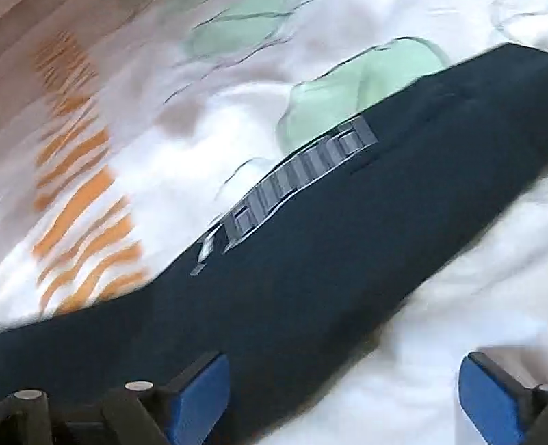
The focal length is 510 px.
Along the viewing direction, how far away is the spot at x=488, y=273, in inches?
~6.2 in
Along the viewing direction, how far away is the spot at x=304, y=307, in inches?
~7.1 in
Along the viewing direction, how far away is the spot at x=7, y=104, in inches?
~34.0 in
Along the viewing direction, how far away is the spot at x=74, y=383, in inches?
~8.6 in
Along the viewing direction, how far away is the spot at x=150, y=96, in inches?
~18.9 in
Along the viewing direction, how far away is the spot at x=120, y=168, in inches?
~14.7 in
